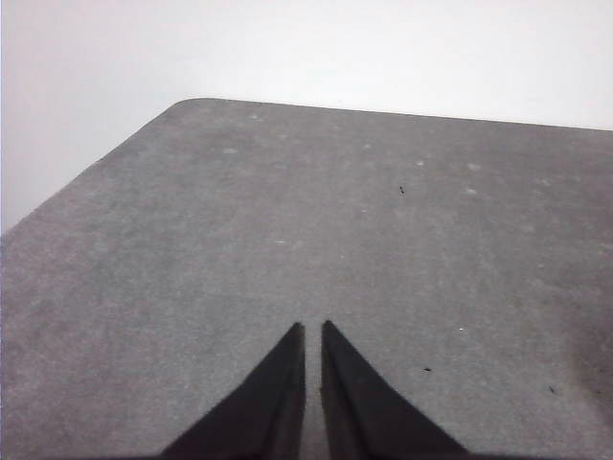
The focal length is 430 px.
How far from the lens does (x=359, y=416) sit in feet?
0.25

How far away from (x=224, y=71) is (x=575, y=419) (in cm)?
63.9

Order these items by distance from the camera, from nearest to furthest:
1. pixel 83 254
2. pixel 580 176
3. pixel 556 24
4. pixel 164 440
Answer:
pixel 164 440
pixel 83 254
pixel 580 176
pixel 556 24

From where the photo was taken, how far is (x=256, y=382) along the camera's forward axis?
8.9 centimetres

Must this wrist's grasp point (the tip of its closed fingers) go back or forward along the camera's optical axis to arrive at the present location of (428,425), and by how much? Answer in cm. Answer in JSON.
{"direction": "back", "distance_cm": 5.0}

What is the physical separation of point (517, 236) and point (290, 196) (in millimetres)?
220

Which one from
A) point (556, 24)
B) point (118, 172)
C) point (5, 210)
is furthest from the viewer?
point (5, 210)

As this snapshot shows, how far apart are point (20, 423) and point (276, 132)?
0.46 metres

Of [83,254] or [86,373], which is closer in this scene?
[86,373]

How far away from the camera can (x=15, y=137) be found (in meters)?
0.76

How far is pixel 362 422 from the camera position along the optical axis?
74mm

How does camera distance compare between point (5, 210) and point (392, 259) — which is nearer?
point (392, 259)

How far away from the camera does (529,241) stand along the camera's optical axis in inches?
15.58

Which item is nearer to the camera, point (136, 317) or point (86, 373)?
point (86, 373)

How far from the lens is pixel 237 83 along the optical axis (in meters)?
0.70

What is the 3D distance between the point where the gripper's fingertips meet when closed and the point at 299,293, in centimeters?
19.6

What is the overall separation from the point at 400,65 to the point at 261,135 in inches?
9.82

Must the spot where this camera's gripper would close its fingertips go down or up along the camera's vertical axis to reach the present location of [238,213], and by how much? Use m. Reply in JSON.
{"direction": "up", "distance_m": 0.046}

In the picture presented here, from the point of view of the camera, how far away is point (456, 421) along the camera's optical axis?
0.774ft

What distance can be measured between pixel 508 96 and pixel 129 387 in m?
0.66

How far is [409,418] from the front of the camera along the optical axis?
7.6 cm

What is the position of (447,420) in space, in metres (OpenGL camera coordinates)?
(0.072, -0.103, -0.236)

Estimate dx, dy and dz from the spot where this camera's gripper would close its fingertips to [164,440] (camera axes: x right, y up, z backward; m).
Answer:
(-0.076, -0.076, -0.096)

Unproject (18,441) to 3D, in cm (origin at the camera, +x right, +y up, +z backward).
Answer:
(-14.6, -10.4, -21.4)

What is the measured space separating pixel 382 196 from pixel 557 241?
0.17 metres

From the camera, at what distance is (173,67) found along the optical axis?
2.261 feet

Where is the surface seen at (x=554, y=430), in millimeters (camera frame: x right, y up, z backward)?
(129, -107, -234)
